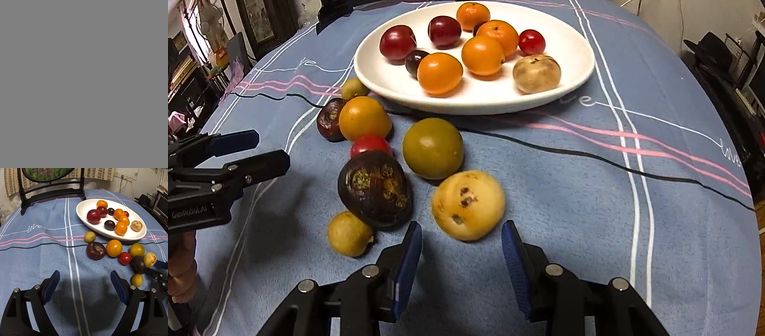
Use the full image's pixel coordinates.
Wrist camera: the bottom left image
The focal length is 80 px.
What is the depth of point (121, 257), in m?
0.15
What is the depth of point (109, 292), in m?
0.13
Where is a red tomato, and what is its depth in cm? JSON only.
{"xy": [124, 258], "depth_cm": 14.8}
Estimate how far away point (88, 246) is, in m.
0.16
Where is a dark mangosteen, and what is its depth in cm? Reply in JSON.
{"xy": [95, 250], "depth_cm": 15.9}
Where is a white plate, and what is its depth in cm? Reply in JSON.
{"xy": [83, 210], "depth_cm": 25.6}
